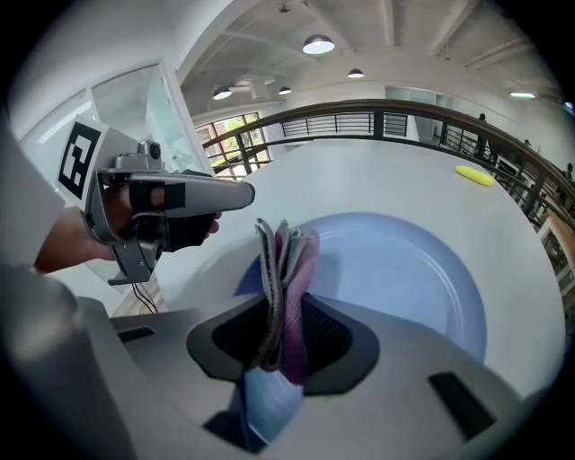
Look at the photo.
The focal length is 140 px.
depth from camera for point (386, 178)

11.6 in

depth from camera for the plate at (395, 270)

5.4 in

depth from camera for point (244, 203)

4.9 in

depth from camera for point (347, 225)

7.0 in

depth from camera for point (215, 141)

60.5 in

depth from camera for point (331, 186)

12.2 in

